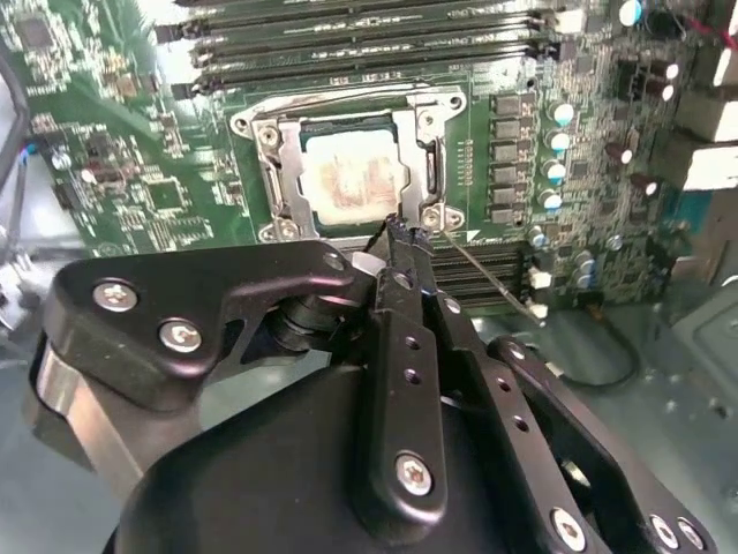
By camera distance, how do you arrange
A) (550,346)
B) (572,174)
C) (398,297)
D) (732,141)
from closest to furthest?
(398,297) < (732,141) < (572,174) < (550,346)

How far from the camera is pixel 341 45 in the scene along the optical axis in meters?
0.18

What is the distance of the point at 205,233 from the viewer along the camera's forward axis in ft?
0.76

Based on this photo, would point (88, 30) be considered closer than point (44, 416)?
No

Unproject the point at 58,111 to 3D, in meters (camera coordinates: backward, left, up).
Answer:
(-0.199, 0.135, 0.072)

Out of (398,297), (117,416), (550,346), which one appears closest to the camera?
(117,416)

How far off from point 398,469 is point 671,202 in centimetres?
21.9

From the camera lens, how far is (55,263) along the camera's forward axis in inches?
10.27

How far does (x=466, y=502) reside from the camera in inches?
2.74

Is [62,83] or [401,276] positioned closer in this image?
[401,276]

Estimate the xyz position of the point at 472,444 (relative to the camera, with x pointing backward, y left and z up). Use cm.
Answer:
(-8.2, -1.9, -3.1)

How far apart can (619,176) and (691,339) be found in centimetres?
8.0

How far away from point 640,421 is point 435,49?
0.18m

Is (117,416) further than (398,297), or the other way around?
(398,297)

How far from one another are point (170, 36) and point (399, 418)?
0.598 feet

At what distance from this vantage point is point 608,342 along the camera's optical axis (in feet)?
0.76

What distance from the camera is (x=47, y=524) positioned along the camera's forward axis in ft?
0.59

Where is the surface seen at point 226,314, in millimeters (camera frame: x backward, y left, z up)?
(-83, 25, -7)

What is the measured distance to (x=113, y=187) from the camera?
0.715ft

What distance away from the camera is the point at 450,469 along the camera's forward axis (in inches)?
2.94

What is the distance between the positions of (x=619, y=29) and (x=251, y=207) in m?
0.17

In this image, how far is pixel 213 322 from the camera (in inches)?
2.95

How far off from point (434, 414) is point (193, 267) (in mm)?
50
